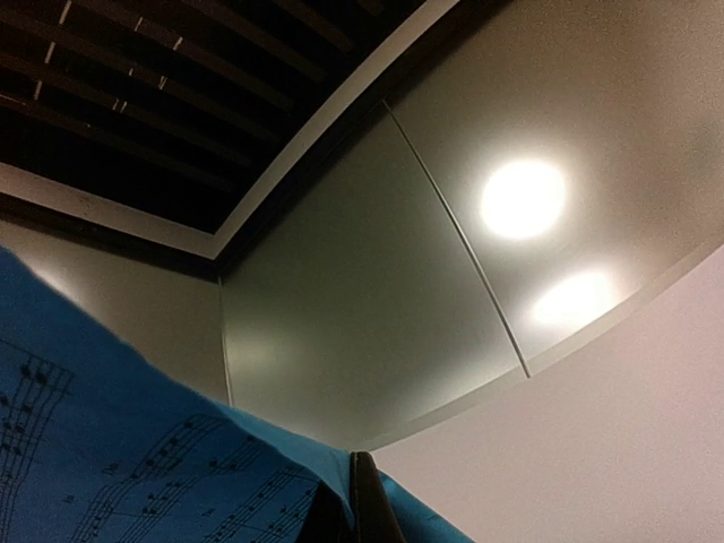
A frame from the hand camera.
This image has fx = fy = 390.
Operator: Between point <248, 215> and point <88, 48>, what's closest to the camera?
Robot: In the comparison between point <248, 215> and point <88, 48>, the closer to the camera is point <88, 48>.
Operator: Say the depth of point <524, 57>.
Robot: Point <524, 57> has a depth from the camera of 802 mm.
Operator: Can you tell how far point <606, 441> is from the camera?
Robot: Measured from the camera, point <606, 441> is 461 mm away.
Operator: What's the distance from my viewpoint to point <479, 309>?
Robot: Point <479, 309> sits 745 mm from the camera.
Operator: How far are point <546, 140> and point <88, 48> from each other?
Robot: Point <546, 140> and point <88, 48> are 1290 mm apart.
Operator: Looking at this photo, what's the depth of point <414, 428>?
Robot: The depth of point <414, 428> is 745 mm.
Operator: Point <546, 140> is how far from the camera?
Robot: Point <546, 140> appears at a camera distance of 721 mm.
